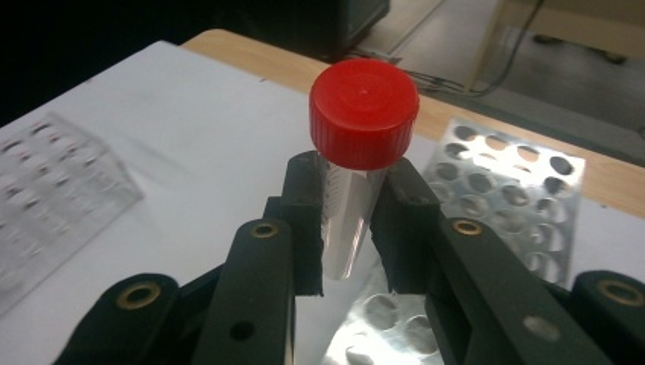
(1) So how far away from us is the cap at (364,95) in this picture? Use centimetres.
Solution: 6.6 cm
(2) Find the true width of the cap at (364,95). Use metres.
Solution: 0.021 m
